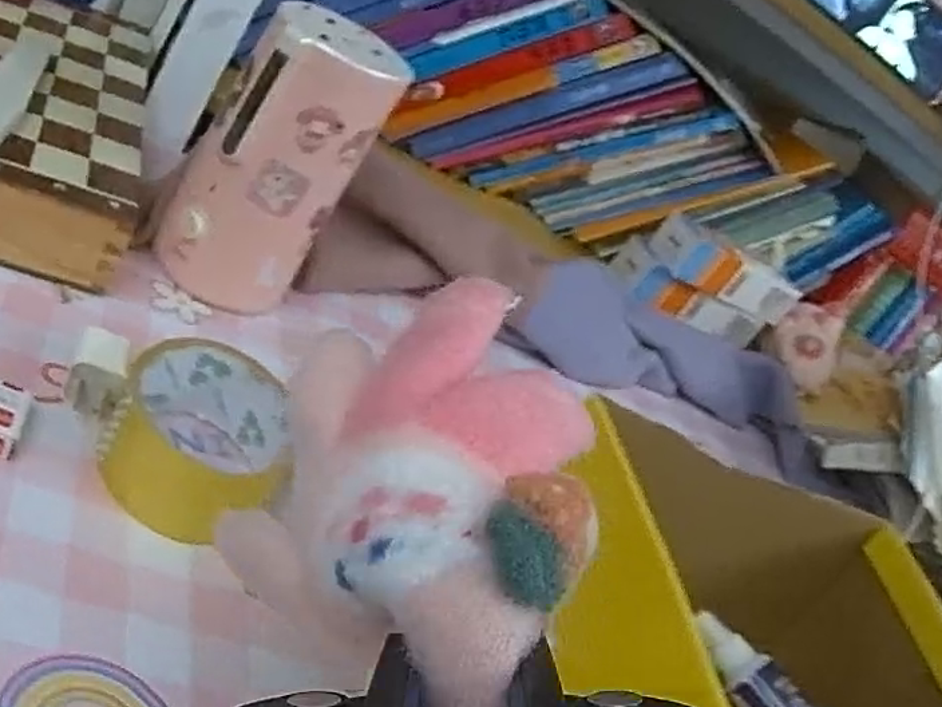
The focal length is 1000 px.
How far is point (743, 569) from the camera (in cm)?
53.5
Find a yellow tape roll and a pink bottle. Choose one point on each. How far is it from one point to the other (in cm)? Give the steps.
Yellow tape roll: pixel (200, 447), depth: about 38.0 cm
Pink bottle: pixel (266, 176), depth: about 48.8 cm
Gap across the image: about 13.3 cm
Depth gap = 48.8 - 38.0 = 10.8 cm
Straight-line distance = sqrt(gap across the image^2 + depth gap^2) = sqrt(13.3^2 + 10.8^2) = 17.1 cm
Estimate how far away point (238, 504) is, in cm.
38.9
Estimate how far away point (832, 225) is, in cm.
88.2
